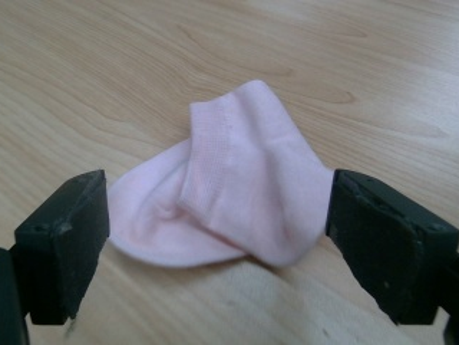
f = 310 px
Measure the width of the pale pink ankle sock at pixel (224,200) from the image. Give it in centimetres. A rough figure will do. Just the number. 9
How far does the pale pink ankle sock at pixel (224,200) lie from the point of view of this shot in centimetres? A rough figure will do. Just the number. 14
